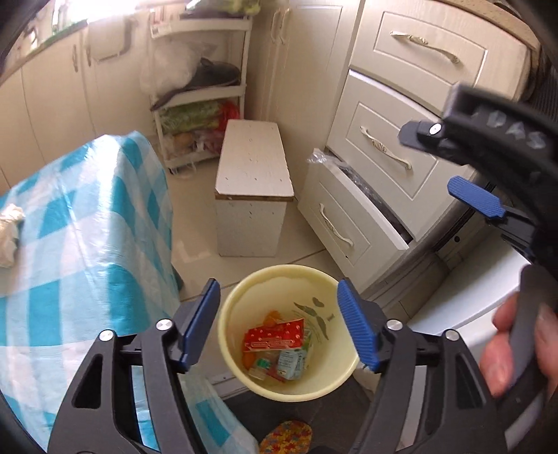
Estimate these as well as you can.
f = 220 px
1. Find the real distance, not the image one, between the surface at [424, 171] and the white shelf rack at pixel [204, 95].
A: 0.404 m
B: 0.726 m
B: 0.726 m
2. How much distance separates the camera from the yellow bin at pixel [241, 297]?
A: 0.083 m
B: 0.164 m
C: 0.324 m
C: 0.324 m
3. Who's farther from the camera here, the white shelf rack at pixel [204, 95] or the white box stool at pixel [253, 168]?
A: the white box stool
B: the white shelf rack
B: the white shelf rack
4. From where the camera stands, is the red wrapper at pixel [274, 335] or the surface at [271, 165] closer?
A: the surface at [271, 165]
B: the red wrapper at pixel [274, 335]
B: the red wrapper at pixel [274, 335]
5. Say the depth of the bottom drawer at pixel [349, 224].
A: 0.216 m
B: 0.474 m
B: 0.474 m
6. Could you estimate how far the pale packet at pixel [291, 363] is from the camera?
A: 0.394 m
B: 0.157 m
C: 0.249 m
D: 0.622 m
A: 0.394 m
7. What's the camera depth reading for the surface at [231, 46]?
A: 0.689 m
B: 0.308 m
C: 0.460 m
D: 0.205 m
A: 0.689 m
